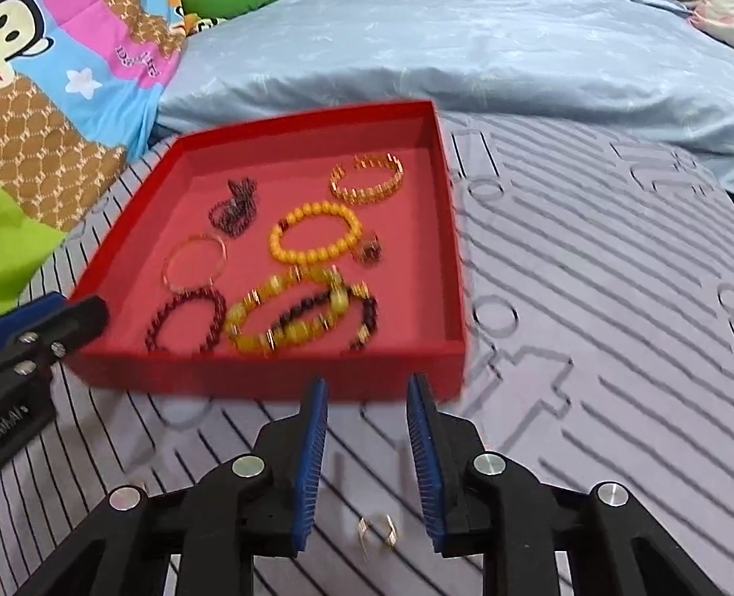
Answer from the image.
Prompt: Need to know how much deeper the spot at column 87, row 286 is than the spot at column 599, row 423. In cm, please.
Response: 6.0 centimeters.

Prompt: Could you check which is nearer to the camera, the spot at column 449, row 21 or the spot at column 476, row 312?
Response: The spot at column 476, row 312.

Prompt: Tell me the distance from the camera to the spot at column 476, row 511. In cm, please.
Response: 6.9 centimeters.

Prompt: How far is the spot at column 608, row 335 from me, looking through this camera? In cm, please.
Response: 20.2 centimeters.

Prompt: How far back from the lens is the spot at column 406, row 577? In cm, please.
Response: 14.6 centimeters.

